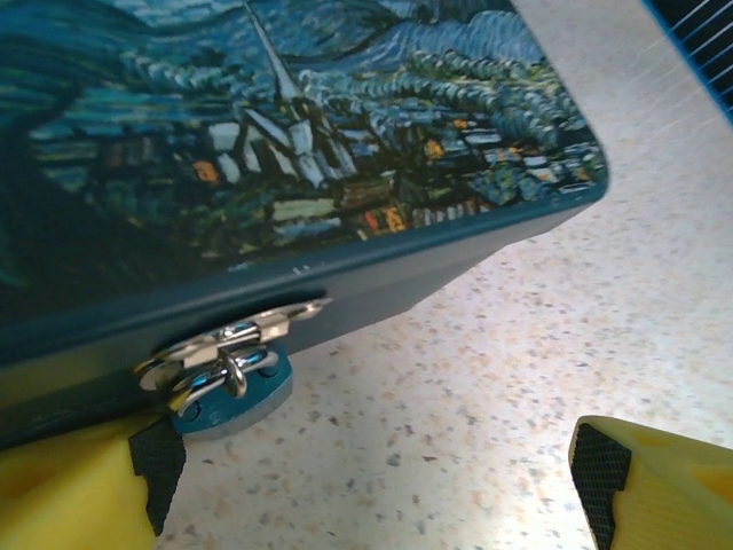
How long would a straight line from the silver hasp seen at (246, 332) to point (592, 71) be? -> 0.342 m
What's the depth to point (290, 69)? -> 0.065 m
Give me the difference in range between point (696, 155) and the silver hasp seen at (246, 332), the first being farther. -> 0.278 m
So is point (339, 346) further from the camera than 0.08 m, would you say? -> yes
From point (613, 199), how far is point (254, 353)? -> 0.241 m
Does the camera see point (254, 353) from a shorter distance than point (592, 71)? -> yes
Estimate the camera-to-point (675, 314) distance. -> 0.228 m
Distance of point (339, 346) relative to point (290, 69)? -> 0.084 m
